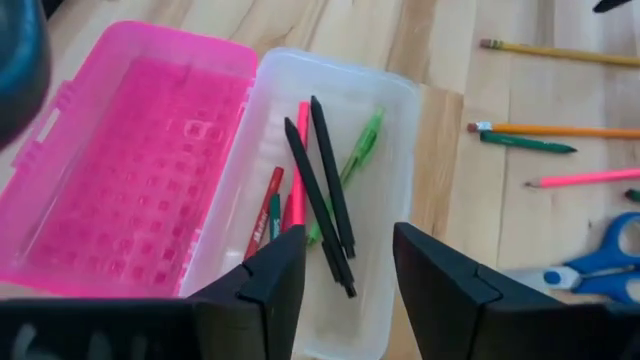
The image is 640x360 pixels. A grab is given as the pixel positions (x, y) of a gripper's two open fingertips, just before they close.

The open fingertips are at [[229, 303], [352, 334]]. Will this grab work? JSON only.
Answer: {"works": false, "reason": "misses"}

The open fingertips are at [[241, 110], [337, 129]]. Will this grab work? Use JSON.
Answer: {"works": true}

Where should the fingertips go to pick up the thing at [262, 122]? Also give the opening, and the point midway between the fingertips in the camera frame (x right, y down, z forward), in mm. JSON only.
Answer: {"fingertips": [[272, 145], [375, 166]], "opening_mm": 87, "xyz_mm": [2, -23, 269]}

